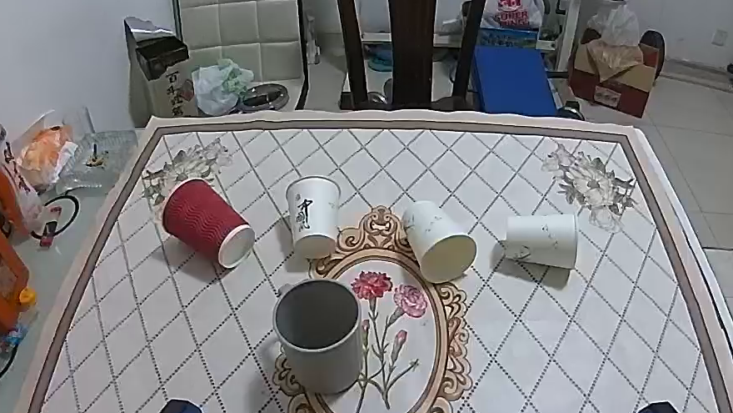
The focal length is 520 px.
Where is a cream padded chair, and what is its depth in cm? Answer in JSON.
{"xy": [241, 17], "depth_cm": 138.0}
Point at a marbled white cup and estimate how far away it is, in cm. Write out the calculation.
Pixel: (541, 241)
Edges: (503, 241), (577, 241)
Size in pixels = 577 - 503 = 74 px
Actual size ≈ 9.1 cm
Depth = focal length · actual size / size in pixels = 520 · 9.1 / 74 = 63.9 cm
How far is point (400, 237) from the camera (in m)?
0.676
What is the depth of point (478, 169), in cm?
77.0
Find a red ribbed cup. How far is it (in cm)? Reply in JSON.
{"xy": [206, 222], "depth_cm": 59.5}
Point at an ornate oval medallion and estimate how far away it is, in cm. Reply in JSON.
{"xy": [387, 350], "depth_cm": 56.4}
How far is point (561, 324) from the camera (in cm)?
59.2
